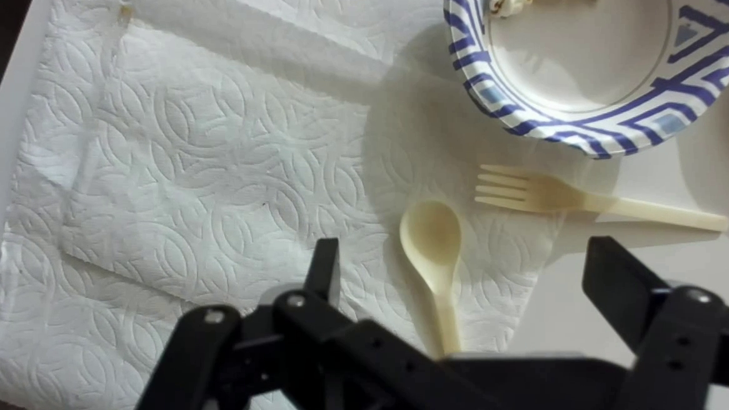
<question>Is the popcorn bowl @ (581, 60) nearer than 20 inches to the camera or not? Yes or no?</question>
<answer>yes</answer>
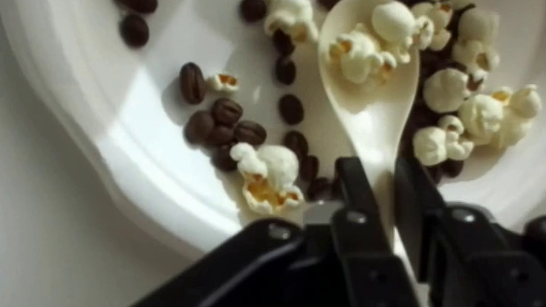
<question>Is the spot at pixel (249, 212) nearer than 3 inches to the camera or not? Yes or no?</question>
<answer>no</answer>
